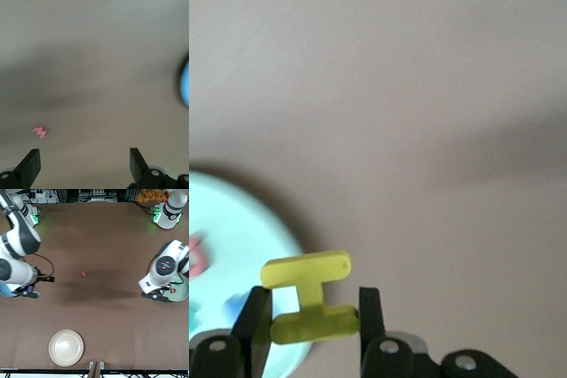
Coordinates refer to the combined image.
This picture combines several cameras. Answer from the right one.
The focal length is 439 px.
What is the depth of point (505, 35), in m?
0.264
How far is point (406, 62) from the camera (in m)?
0.279
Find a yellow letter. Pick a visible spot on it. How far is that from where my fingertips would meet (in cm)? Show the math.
Where the fingertips would meet: pixel (314, 324), depth ≈ 16.4 cm
Yellow letter: pixel (307, 299), depth ≈ 14.5 cm
Ahead = object depth − fingertip depth = 14.5 − 16.4 = -1.9 cm
Right of the fingertips ≈ -0.1 cm
Down from the fingertips ≈ -1.6 cm
Straight-line distance = √(ahead² + right² + down²) = √((-1.9)² + (-0.1)² + (-1.6)²) = 2.5 cm
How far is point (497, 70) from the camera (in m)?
0.270
